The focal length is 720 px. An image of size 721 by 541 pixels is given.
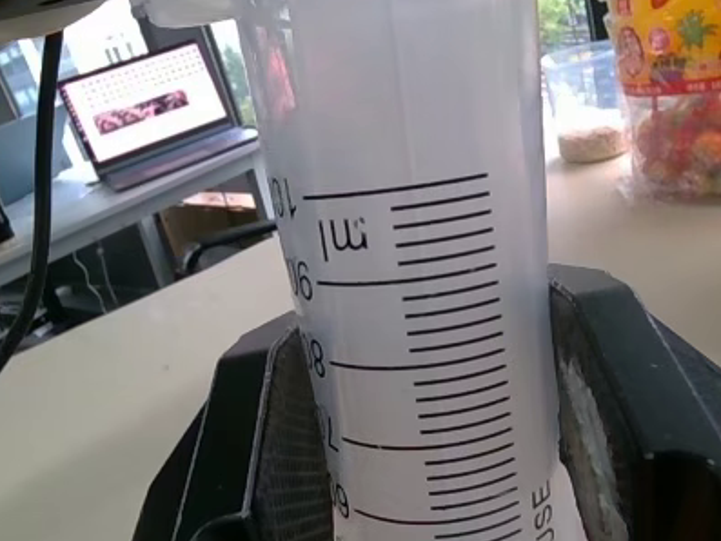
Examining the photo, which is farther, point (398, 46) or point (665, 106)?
point (665, 106)

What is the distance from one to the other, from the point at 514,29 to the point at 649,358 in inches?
1.46

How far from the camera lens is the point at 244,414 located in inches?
2.82

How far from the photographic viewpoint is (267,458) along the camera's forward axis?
0.067m

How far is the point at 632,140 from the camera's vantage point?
1.606 feet

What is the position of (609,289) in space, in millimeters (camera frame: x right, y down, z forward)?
(27, 2, 78)

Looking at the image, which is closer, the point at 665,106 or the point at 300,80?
the point at 300,80

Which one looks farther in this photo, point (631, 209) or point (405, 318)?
point (631, 209)

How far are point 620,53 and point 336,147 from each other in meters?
0.448

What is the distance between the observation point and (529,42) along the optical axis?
7.9 cm

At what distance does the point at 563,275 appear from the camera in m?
0.085

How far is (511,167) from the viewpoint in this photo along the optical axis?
7.8cm

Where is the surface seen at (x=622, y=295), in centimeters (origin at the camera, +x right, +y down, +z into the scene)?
(2.8, 0.3, 7.7)

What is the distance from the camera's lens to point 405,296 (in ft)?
0.255

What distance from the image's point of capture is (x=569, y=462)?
3.49 inches

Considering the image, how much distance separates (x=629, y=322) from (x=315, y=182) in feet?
0.119

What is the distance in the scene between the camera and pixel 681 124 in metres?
0.453

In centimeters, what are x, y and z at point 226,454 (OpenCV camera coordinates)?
(-1.3, 1.7, 6.7)

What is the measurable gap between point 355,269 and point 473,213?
1.4 centimetres

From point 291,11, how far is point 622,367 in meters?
0.049

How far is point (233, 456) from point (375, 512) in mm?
29
